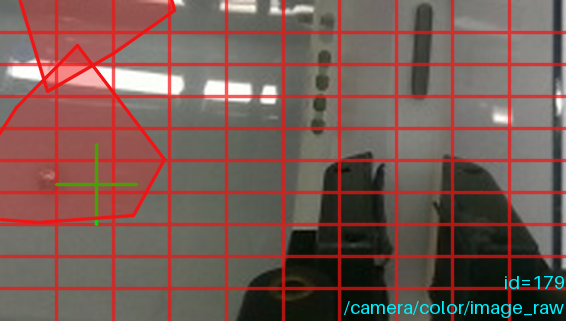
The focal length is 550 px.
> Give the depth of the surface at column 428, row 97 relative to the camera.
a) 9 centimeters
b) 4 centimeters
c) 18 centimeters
a
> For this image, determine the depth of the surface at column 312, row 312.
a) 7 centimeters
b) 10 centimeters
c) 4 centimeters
a
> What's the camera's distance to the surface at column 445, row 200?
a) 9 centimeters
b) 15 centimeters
a
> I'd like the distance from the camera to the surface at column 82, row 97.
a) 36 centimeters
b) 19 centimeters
b
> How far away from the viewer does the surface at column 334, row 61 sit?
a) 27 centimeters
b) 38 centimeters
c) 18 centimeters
c
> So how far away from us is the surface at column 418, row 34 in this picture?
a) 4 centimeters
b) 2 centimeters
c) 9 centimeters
c
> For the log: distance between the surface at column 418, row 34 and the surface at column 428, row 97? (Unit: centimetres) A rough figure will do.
1 centimeter
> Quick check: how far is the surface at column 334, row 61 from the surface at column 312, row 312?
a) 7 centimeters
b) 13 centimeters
b
